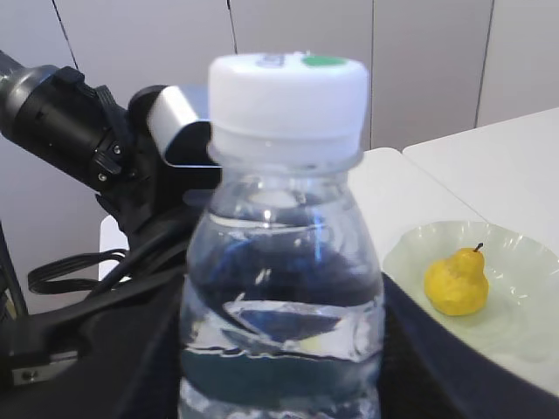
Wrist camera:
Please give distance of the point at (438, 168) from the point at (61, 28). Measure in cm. Roughly 86.1 centimetres in a straight line.
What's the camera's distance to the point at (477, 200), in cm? 77.5 centimetres.
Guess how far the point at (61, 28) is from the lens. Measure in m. Around 0.944 metres.
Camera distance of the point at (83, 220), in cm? Close to 117.8 centimetres.
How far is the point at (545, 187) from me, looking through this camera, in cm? Somewhere near 79.0 centimetres.
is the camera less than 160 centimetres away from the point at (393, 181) Yes.
